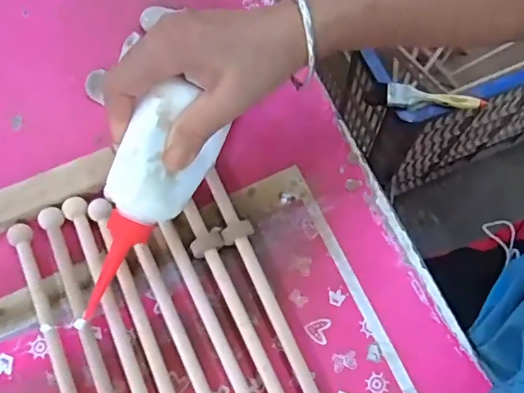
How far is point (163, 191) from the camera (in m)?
0.336
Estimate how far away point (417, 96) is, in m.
0.730
